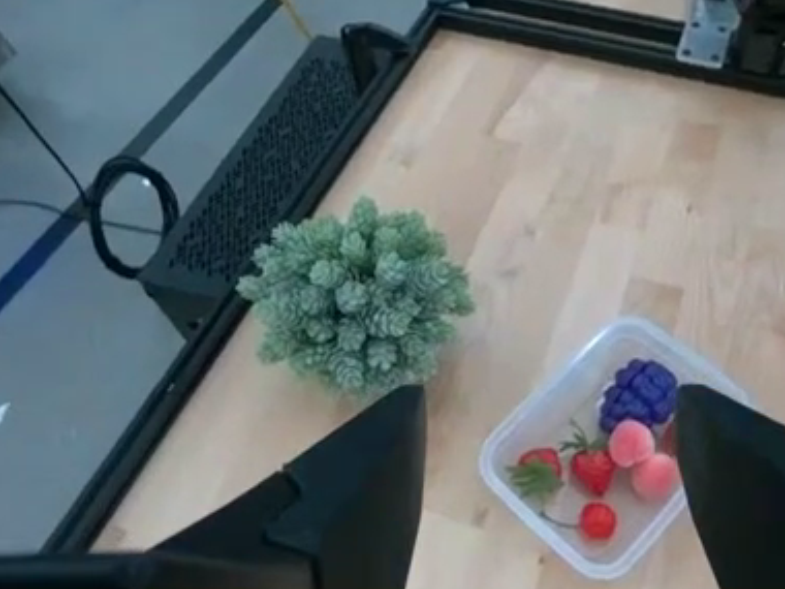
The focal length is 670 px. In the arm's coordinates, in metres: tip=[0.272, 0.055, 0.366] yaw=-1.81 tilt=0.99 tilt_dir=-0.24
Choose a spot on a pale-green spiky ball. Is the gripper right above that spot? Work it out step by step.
Pale-green spiky ball: pixel (358, 290)
Spot straight below the gripper: below the image
Gap right in the image: about -0.097 m
Gap up in the image: about 0.209 m
Image right, in the arm's axes = (cos(yaw), sin(yaw)) = (cos(-1.81), sin(-1.81)) = (-0.237, -0.972)
Image up, in the arm's axes = (-sin(yaw), cos(yaw)) = (0.972, -0.237)
Move = gap right * image right + gap up * image up = -0.097 * (-0.237, -0.972) + 0.209 * (0.972, -0.237) = (0.226, 0.045) m
New position = tip + move = (0.272, 0.055) + (0.226, 0.045) = (0.498, 0.100) m
Length of the move = sqrt(0.226^2 + 0.045^2) = 0.230 m
Lined up (within 0.02 m)? 0.230 >= 0.02, so no
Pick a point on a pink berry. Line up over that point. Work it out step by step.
Pink berry: pixel (629, 441)
Spot straight below the gripper: below the image
Gap right in the image: about 0.082 m
Gap up in the image: about 0.153 m
Image right, in the arm's axes = (cos(yaw), sin(yaw)) = (cos(-1.81), sin(-1.81)) = (-0.237, -0.972)
Image up, in the arm's axes = (-sin(yaw), cos(yaw)) = (0.972, -0.237)
Move = gap right * image right + gap up * image up = 0.082 * (-0.237, -0.972) + 0.153 * (0.972, -0.237) = (0.129, -0.116) m
New position = tip + move = (0.272, 0.055) + (0.129, -0.116) = (0.401, -0.061) m
Length of the move = sqrt(0.129^2 + (-0.116)^2) = 0.173 m
Lined up before moving (within 0.02 m)? 0.173 >= 0.02, so no
